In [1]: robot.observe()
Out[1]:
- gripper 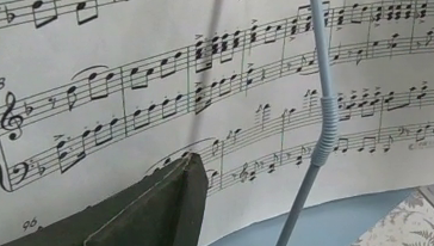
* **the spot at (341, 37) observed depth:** 0.194 m.
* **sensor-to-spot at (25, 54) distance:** 0.121 m.
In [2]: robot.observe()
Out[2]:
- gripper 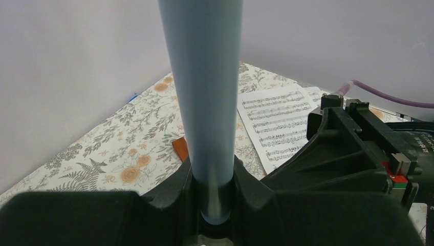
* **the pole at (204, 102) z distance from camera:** 0.063 m.
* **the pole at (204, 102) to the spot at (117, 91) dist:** 0.584 m.
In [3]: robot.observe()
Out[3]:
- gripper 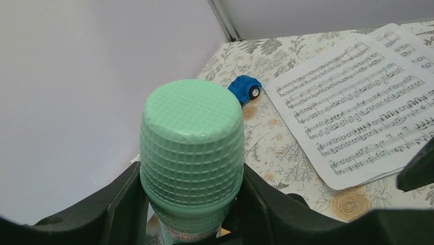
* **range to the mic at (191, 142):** 0.089 m.
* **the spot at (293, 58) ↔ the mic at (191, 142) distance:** 0.574 m.
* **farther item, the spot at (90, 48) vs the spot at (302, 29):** The spot at (302, 29).
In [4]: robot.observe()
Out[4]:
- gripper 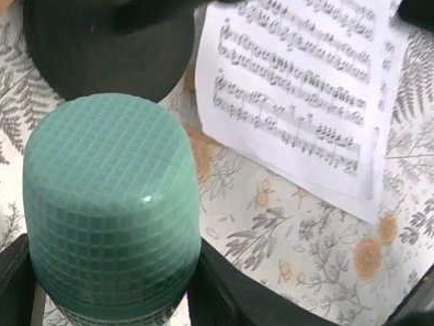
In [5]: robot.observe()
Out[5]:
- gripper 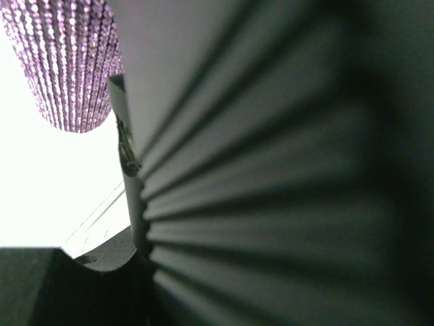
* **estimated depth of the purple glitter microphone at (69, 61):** 0.089 m.
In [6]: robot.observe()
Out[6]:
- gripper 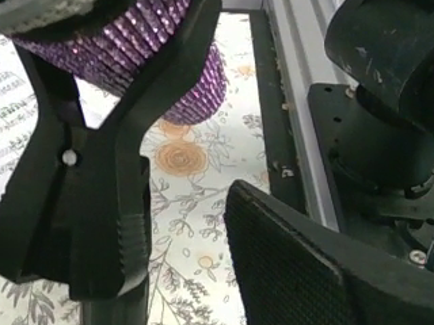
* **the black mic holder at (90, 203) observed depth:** 0.129 m.
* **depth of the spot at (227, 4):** 0.709 m.
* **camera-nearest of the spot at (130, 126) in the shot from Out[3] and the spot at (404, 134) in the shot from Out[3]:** The spot at (404, 134) in the shot from Out[3].
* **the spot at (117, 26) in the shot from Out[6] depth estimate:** 0.107 m.
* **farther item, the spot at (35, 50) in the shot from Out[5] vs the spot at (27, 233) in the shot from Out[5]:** The spot at (27, 233) in the shot from Out[5].
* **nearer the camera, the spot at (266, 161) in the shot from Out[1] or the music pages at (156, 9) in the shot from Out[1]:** The music pages at (156, 9) in the shot from Out[1].
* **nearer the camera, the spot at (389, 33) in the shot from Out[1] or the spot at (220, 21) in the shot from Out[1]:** The spot at (220, 21) in the shot from Out[1].
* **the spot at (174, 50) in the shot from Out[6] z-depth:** 0.126 m.
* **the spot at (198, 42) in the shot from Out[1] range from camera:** 0.150 m.
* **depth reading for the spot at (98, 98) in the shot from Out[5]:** 0.108 m.
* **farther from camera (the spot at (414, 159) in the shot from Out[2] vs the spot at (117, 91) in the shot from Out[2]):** The spot at (117, 91) in the shot from Out[2].
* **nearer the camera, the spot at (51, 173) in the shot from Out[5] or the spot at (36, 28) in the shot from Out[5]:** The spot at (36, 28) in the shot from Out[5].
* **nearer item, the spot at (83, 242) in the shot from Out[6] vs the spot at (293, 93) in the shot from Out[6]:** The spot at (83, 242) in the shot from Out[6].
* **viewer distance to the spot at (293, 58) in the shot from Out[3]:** 0.619 m.
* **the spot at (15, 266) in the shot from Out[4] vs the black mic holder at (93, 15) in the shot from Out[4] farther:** The black mic holder at (93, 15) in the shot from Out[4].
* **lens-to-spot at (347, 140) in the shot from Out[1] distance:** 0.223 m.
